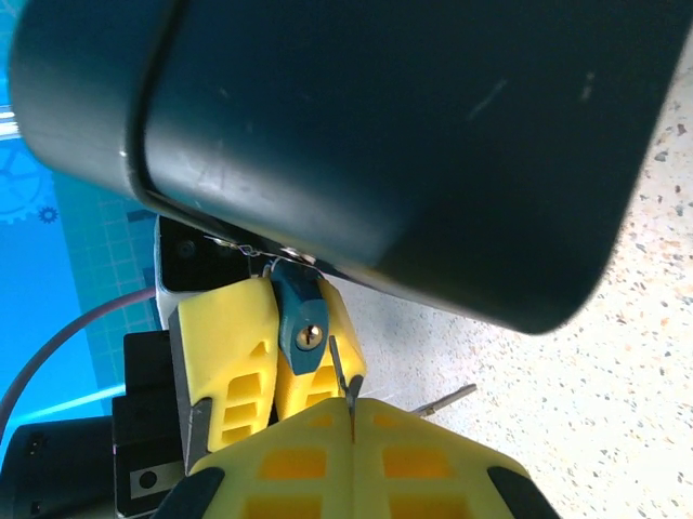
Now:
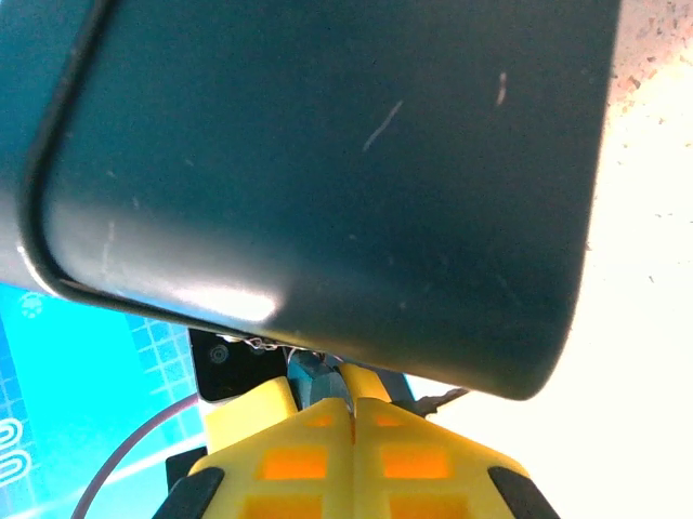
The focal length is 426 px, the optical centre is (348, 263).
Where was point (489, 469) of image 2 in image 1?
on the gripper
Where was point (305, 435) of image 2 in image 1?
on the gripper
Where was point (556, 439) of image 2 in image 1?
[453, 366]
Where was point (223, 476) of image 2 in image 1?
on the gripper
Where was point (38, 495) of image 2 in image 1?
out of view
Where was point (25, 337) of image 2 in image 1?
out of view
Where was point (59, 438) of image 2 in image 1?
out of view
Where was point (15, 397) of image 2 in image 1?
out of view
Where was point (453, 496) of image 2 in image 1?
on the gripper
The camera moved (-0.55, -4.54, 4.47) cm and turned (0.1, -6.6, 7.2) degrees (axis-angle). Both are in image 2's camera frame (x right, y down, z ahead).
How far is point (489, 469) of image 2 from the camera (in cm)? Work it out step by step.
Same point in image 1: it moves with the camera, so can't triangulate
Depth ≈ 6.2 cm
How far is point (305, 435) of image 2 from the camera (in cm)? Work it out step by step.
Same point in image 1: it moves with the camera, so can't triangulate
Depth ≈ 7.4 cm
